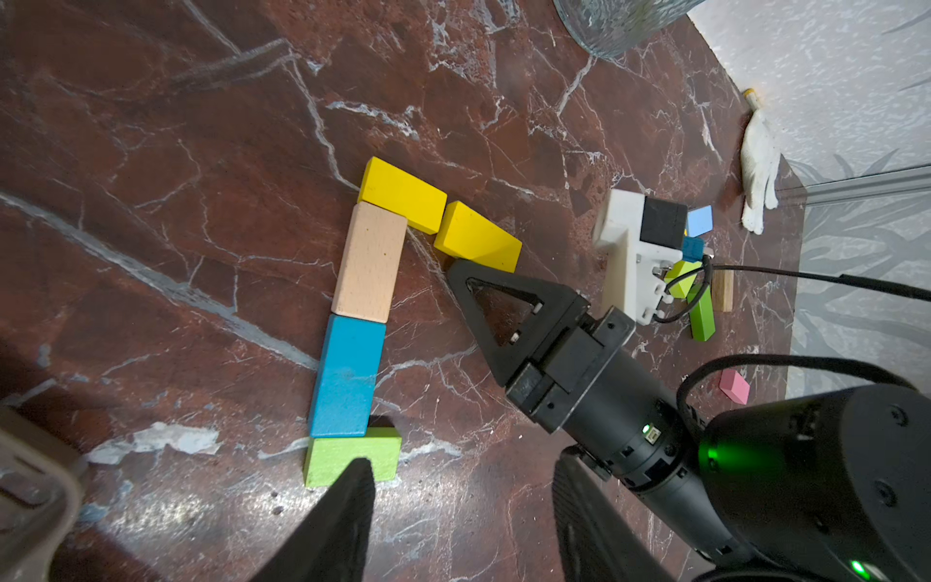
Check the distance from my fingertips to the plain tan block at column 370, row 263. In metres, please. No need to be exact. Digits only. 0.12
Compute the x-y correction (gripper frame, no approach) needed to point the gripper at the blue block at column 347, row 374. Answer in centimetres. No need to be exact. left by 6, down by 3
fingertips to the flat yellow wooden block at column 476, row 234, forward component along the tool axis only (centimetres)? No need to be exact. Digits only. 15
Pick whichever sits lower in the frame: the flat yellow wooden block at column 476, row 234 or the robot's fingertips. the robot's fingertips
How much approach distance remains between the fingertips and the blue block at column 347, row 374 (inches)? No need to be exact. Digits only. 3
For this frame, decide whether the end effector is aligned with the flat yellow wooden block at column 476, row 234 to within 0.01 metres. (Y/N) N
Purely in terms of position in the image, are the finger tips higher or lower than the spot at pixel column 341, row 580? higher
